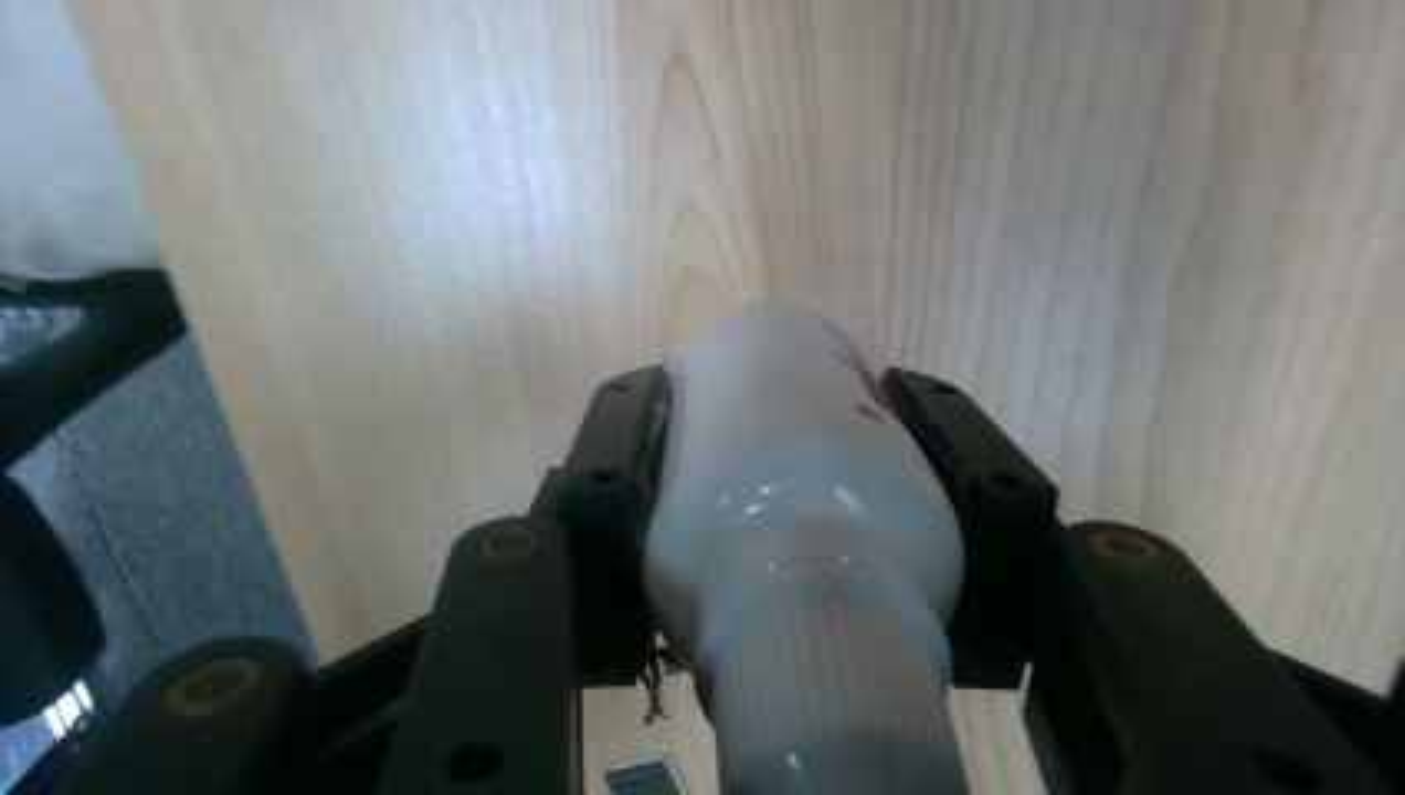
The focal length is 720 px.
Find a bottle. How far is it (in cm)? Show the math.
Position in the image: (803, 544)
Edge pixels: (647, 552), (958, 547)
Size in pixels = √((958 − 647)² + (552 − 547)²) = 311 px
Real size ≈ 3.2 cm
Depth = focal length × real size / size in pixels = 720 × 3.2 / 311 = 7.4 cm
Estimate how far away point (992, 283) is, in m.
0.167
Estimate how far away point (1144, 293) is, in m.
0.167
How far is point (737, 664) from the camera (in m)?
0.061
